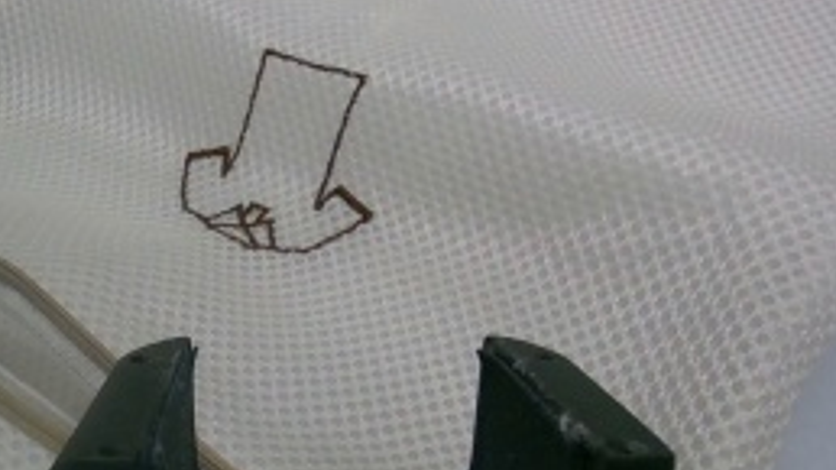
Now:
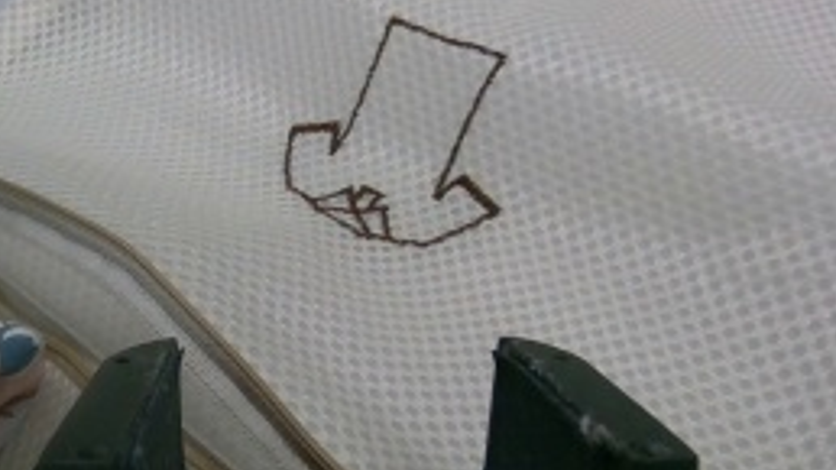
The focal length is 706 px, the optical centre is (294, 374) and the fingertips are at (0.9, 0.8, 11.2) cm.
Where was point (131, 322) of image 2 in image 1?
[32, 343]
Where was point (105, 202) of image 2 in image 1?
[15, 235]
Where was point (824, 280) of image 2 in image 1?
[645, 254]
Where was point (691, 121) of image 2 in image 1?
[527, 123]
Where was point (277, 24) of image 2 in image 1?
[168, 61]
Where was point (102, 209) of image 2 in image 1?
[12, 241]
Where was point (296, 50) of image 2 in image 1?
[186, 84]
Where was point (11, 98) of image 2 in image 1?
out of view
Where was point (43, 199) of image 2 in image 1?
out of view
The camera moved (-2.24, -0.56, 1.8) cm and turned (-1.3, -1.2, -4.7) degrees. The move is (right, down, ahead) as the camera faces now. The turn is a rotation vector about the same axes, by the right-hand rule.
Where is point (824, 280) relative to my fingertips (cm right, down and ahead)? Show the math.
Same point in image 1: (645, 254)
Lens distortion: small
Corrected for the turn = (645, 254) rotated by (1.3, 1.2, 4.7) degrees = (674, 266)
Parallax in x = 674 - 824 = -150 px
Pixels from centre = 674 - 294 = 380 px
Depth = (focal length * move right - pixels from centre * move ahead) / parallax = (706 * (-2.24) - 380 * 1.8) / (-150) = (-1581.44 - 684) / (-150) = -2265.44 / (-150) = 15.1 cm
Right of the camera: about 11.5 cm
Down from the camera: about -2.0 cm
Offset = (right, down, depth) - fingertips = (11.5, -2.0, 15.1) - (0.9, 0.8, 11.2) = (10.6, -2.8, 3.9) cm
Between the fingers? no
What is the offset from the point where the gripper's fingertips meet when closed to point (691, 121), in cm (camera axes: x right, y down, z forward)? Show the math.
Same point in image 1: (527, 123)
Lens distortion: small
Corrected for the turn = (527, 123) rotated by (1.3, 1.2, 4.7) degrees = (566, 124)
Parallax in x = 566 - 691 = -125 px
Pixels from centre = 566 - 294 = 272 px
Depth = (focal length * move right - pixels from centre * move ahead) / parallax = (706 * (-2.24) - 272 * 1.8) / (-125) = (-1581.44 - 489.6) / (-125) = -2071.04 / (-125) = 16.6 cm
Right of the camera = (x - centre x) * depth / focal length = (691 - 294) * 16.6 / 706 = 9.3 cm
Down from the camera = (y - centre y) * depth / focal length = (121 - 374) * 16.6 / 706 = -5.9 cm
Offset = (right, down, depth) - fingertips = (9.3, -5.9, 16.6) - (0.9, 0.8, 11.2) = (8.4, -6.7, 5.4) cm
Between the fingers? no
